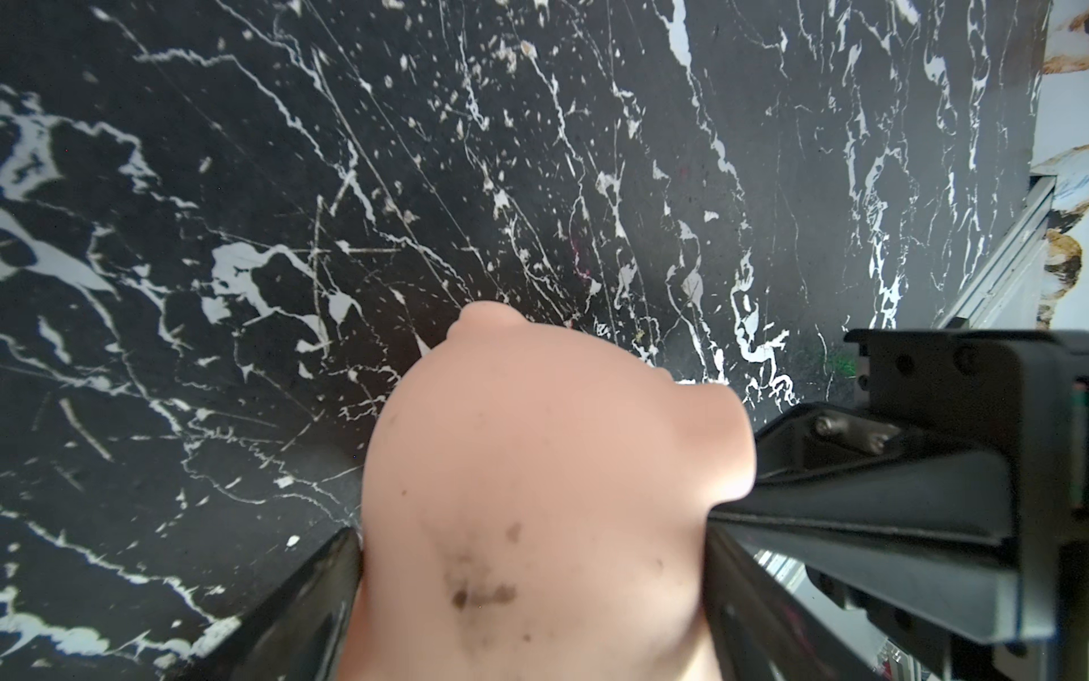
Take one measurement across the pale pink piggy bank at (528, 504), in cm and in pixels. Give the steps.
Physical span ~ 7.7 cm
Endpoints: (363, 485), (704, 526)
Span in the image = sqrt((704 - 363)**2 + (526 - 485)**2) = 343 px
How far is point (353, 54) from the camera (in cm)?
11.3
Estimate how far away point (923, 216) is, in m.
0.303
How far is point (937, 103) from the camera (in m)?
0.267
